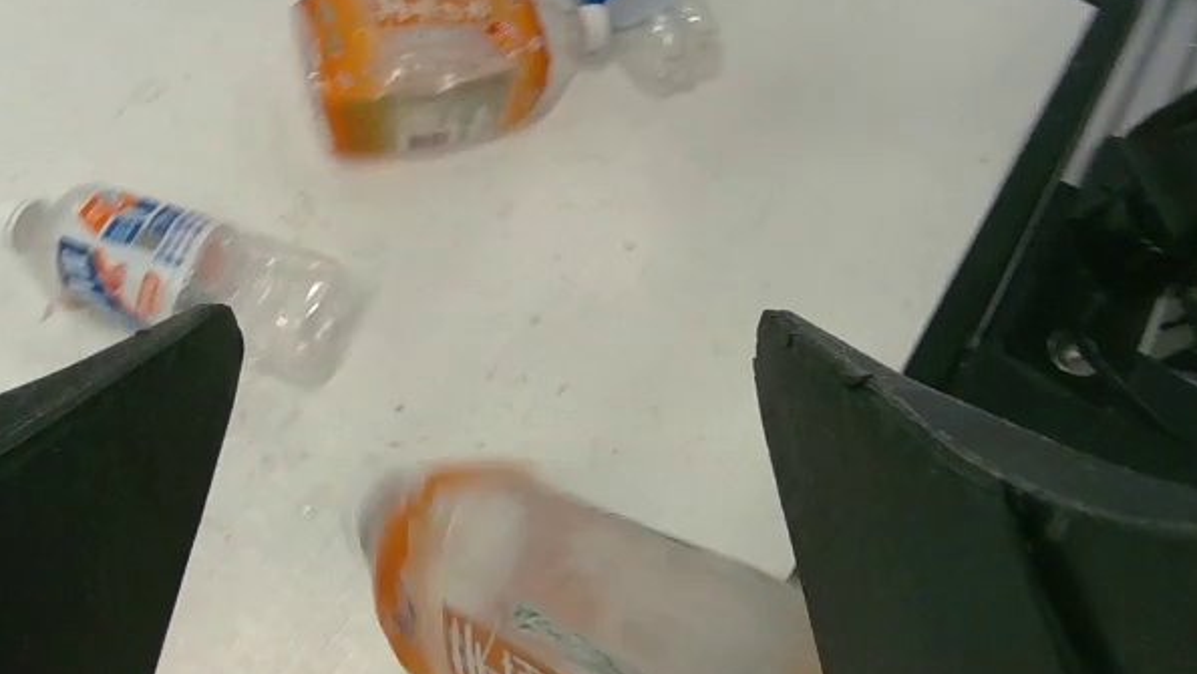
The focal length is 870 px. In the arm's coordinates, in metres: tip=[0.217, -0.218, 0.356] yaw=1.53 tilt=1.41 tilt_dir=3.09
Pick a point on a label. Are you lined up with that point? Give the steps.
Label: at (129, 246)
Where the gripper would land, going straight down: (459, 593)
Gap right in the image ~ -0.180 m
Gap up in the image ~ 0.155 m
Image right, in the arm's axes = (cos(yaw), sin(yaw)) = (cos(1.53), sin(1.53)) = (0.041, 0.999)
Image up, in the arm's axes = (-sin(yaw), cos(yaw)) = (-0.999, 0.041)
Move = gap right * image right + gap up * image up = -0.180 * (0.041, 0.999) + 0.155 * (-0.999, 0.041) = (-0.162, -0.173) m
New position = tip + move = (0.217, -0.218) + (-0.162, -0.173) = (0.055, -0.391) m
Length of the move = sqrt((-0.162)**2 + (-0.173)**2) = 0.237 m
Lined up (within 0.02 m)? 0.237 >= 0.02, so no
